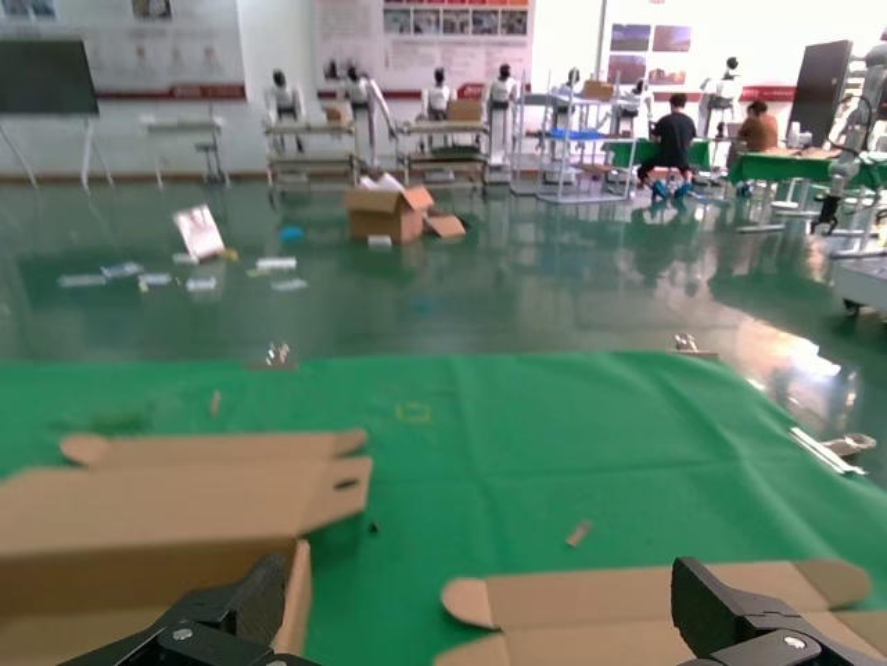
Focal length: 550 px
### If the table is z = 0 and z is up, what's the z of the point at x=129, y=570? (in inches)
1.2 in

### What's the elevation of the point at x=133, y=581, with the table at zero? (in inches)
0.9 in

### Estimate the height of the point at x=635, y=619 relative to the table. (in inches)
0.0 in

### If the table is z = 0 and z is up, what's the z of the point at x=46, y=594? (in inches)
0.6 in

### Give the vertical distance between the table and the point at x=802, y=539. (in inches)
0.0 in

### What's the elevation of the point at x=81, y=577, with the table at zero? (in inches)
1.1 in

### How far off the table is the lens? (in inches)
12.6 in

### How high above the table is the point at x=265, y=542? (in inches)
1.8 in

